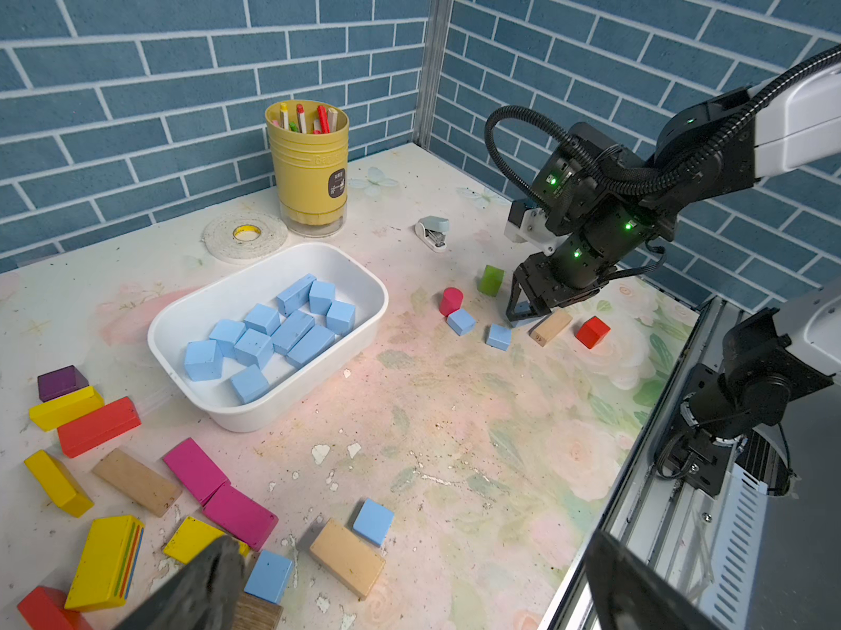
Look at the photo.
Query: What's the forward offset of the brown wooden block at (119,469) from the fingertips along the tool axis (inches)?
Result: 6.9 in
Query: The tan wooden block at (340,549) - right of the hand or not?
Result: no
Query: how much further forward from the fingertips to the blue cube at (203,355)
I need it in inches.
Result: 10.6 in
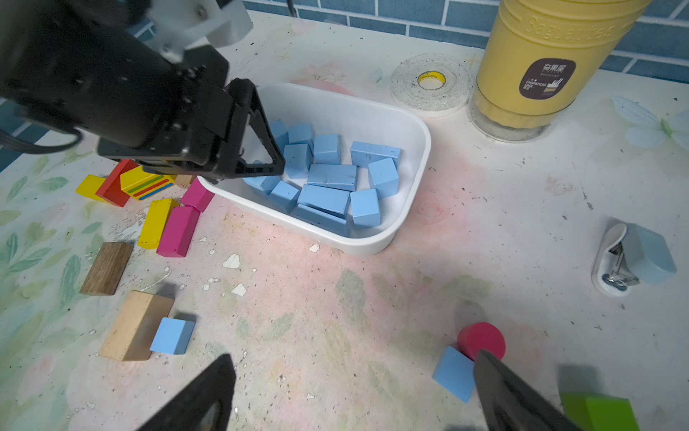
Query: What's the forward offset of the white plastic tub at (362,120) from the fingertips along the tool axis (inches)?
Result: 10.5 in
Query: The blue block at (453,373) - right of the hand or not?
Result: yes
Query: how much further forward from the fingertips to the blue cube at (384,178)
I need it in inches.
Result: 8.2 in
